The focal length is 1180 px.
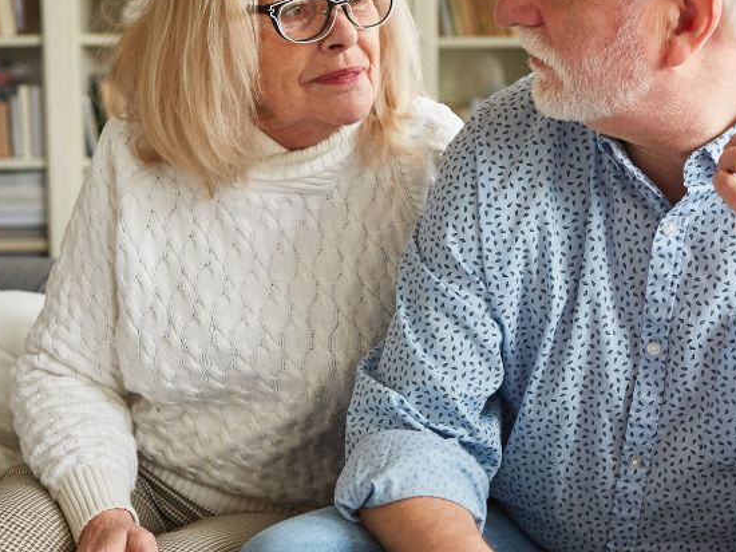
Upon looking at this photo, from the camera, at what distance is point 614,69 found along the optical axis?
3.48 ft

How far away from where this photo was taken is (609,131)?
1122 mm

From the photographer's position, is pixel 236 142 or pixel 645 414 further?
pixel 236 142

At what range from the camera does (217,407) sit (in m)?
1.36

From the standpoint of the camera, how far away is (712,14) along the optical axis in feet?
3.46

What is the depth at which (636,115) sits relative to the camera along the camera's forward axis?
1080mm

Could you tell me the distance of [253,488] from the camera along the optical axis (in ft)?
4.45

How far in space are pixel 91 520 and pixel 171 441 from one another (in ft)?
0.60

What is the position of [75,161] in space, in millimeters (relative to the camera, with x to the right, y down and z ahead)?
(-822, -321, 3350)

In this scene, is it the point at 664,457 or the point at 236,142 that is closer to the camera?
the point at 664,457

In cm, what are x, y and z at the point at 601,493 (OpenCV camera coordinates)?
(23, 21, 114)

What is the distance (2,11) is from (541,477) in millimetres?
2627

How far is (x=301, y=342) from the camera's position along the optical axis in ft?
4.34

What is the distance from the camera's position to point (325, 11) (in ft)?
4.40

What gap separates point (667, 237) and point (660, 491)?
0.80 feet

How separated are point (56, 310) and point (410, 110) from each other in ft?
1.60

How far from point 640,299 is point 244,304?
1.49 feet

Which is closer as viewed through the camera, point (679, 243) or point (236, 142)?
point (679, 243)

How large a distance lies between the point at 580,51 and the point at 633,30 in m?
0.05

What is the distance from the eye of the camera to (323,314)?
4.37 ft

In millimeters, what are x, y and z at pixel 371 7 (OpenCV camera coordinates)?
(4, -312, 1383)
